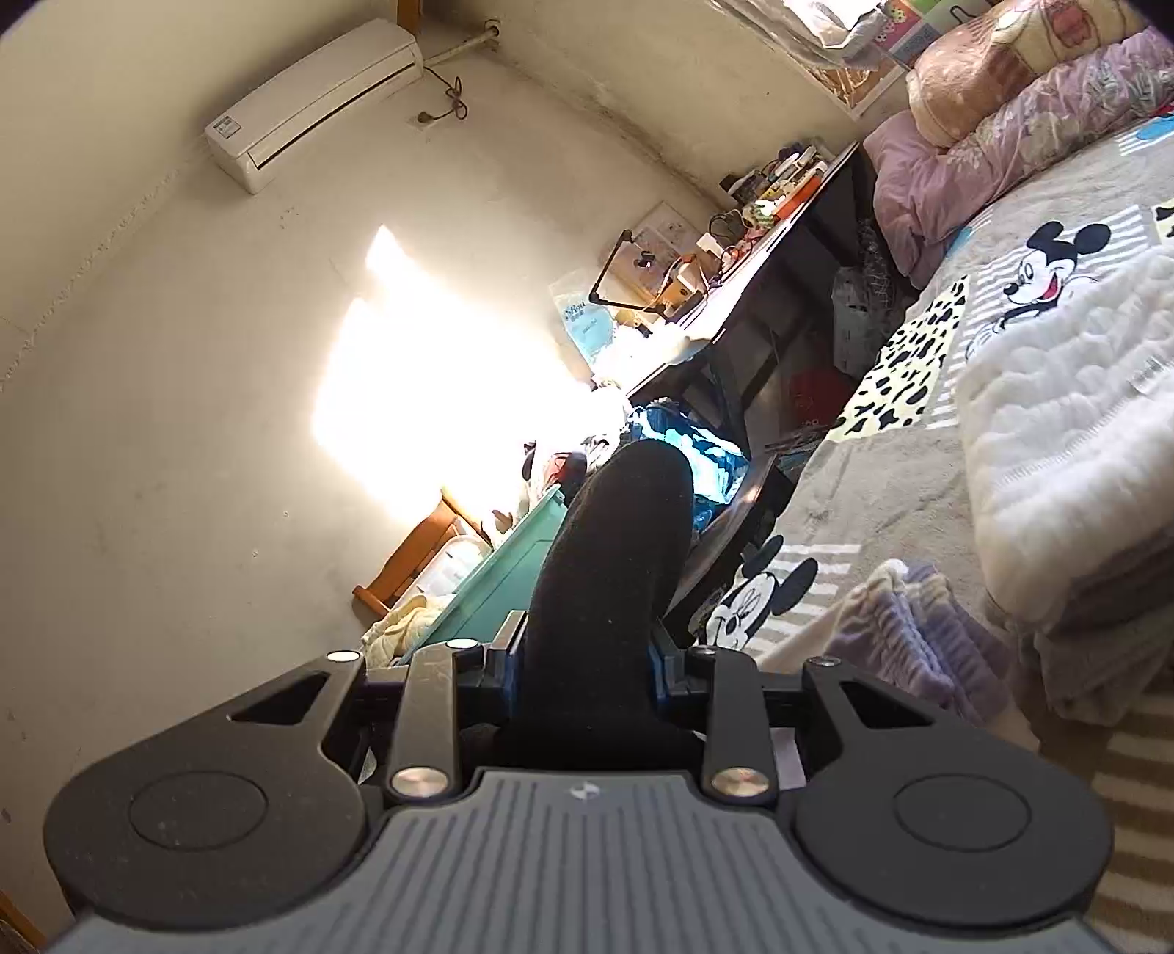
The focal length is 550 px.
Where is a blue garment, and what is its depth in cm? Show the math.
Location: (719, 465)
Opposite edges: (657, 402), (727, 504)
Size in pixels = √((727 - 657)² + (504 - 402)²) = 124 px
True size ≈ 26.1 cm
Distance from the camera = focal length × true size / size in pixels = 550 × 26.1 / 124 = 115.8 cm
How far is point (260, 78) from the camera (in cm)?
127.6
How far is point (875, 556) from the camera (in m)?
0.432
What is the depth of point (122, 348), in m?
1.249
